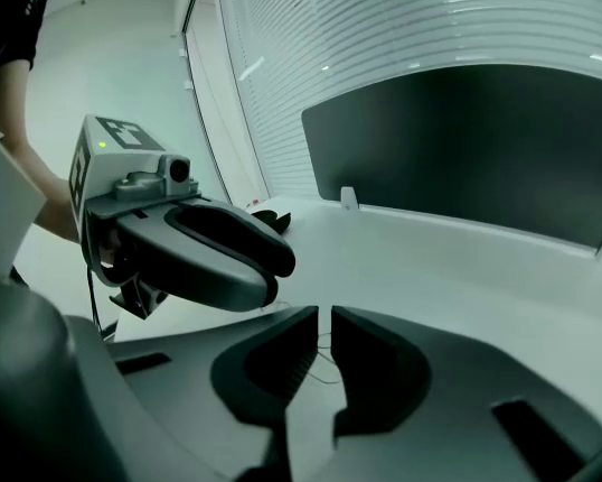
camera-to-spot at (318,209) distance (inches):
16.9
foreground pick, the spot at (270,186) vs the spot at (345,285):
spot at (345,285)
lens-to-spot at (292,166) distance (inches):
19.7
